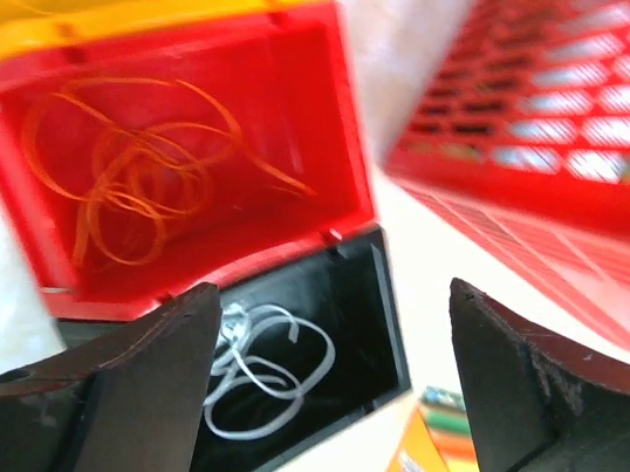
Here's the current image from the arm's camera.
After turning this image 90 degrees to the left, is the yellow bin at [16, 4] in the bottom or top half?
Bottom
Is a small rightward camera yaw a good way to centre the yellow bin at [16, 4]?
No
